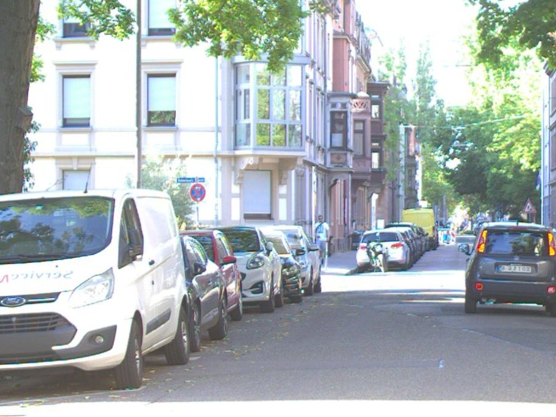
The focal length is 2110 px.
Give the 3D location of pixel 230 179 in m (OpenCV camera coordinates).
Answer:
(-1.68, -1.04, 75.38)

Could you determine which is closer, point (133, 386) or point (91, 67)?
point (133, 386)

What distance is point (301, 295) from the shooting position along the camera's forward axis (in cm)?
3903

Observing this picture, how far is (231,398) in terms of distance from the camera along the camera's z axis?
733 inches

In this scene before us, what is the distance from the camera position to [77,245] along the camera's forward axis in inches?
794

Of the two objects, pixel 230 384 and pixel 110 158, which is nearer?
pixel 230 384

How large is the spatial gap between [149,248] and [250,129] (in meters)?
55.0

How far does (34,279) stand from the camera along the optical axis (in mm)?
19680

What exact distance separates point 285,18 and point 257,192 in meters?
20.8

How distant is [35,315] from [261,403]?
2.82 m

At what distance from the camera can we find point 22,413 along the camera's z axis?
1766 centimetres

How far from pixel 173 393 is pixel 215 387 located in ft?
2.25

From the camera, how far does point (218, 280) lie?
26752mm

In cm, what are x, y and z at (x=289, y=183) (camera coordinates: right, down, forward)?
(43, -91, 7651)

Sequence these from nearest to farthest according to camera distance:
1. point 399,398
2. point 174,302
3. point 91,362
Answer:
1. point 399,398
2. point 91,362
3. point 174,302

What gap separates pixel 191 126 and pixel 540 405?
58.8 meters

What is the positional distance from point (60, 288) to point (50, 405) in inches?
63.3

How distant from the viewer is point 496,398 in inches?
706

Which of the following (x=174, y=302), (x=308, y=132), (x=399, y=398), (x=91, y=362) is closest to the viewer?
(x=399, y=398)

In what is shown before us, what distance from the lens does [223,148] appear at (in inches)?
2963

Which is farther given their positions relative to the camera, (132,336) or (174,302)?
(174,302)

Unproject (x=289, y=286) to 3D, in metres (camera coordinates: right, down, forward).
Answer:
(0.19, 1.33, 36.08)

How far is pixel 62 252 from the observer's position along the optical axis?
65.8 feet
